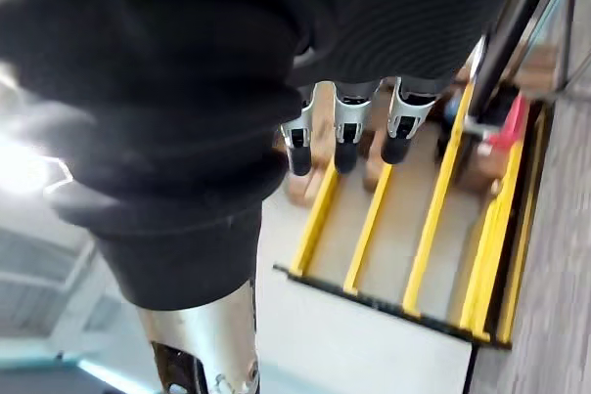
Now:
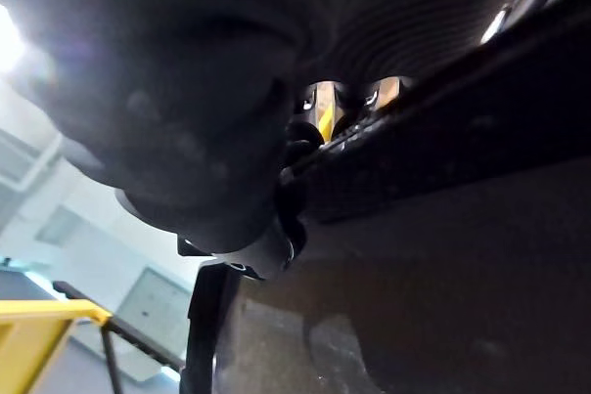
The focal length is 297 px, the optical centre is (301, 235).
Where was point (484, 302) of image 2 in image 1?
out of view
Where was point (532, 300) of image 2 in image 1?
out of view
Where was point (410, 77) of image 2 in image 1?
on the gripper
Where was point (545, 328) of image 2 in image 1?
out of view
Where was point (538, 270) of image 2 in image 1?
out of view
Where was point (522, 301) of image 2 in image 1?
out of view
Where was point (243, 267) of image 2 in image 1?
on the gripper
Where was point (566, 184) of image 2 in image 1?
out of view
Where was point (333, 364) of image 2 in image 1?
out of view
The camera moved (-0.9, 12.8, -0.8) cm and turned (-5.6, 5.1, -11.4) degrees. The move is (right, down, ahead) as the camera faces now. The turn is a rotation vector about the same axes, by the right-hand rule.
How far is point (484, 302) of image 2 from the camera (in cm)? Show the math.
In image 1: out of view, so can't triangulate
Depth ~ 7.4 cm
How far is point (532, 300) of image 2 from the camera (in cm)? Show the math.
In image 1: out of view, so can't triangulate
Depth ~ 6.7 cm
